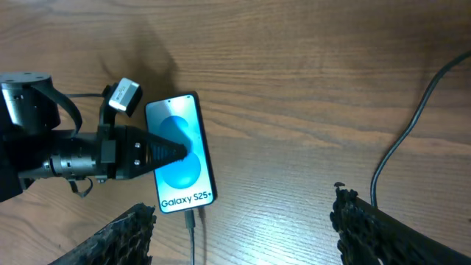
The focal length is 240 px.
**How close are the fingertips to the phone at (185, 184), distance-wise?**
0.246 m

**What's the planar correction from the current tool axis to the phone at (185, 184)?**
0.067 m to the left / 0.132 m down

